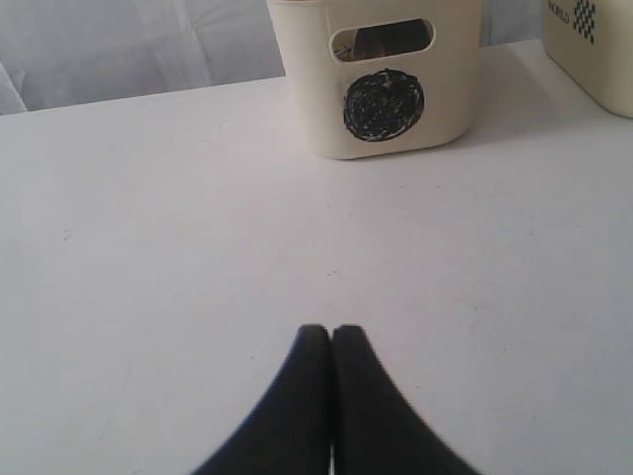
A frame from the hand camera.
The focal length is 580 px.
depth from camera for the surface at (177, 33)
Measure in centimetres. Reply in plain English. The z-distance from the camera to the surface at (177, 33) is 73.9 cm.
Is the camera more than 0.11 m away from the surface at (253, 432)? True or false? False
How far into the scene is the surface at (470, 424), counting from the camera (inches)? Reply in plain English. The camera is separated from the surface at (470, 424) by 11.3 in.
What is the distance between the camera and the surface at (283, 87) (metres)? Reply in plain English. Seen from the camera, the surface at (283, 87) lies at a depth of 0.675 m.
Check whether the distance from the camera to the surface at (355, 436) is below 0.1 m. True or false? True
